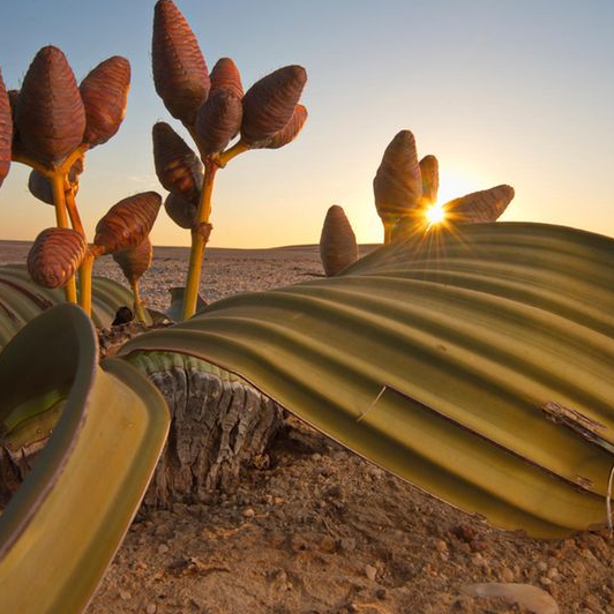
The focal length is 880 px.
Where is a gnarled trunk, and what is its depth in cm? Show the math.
Pixel: (209, 432)
Edges: (187, 500), (226, 374)
Span in pixels = √((226 − 187)² + (500 − 374)²) = 132 px
Real span ≈ 7.2 cm
Distance = focal length × real span / span in pixels = 880 × 7.2 / 132 = 48.0 cm
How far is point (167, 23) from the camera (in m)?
0.486
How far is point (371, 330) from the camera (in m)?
0.362
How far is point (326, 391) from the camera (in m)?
0.339
